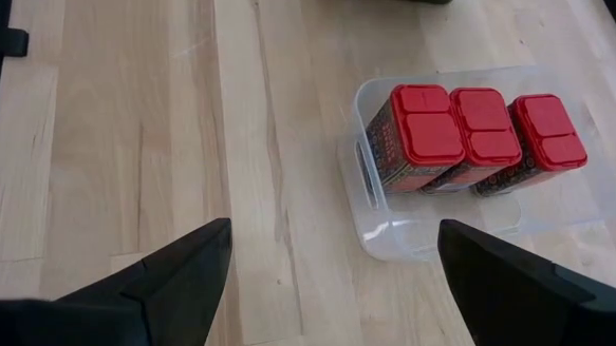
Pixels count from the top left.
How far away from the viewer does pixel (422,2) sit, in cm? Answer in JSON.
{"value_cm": 41.3}
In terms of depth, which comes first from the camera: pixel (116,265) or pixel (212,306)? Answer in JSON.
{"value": "pixel (212,306)"}
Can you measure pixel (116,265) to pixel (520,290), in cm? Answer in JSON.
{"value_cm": 26.9}
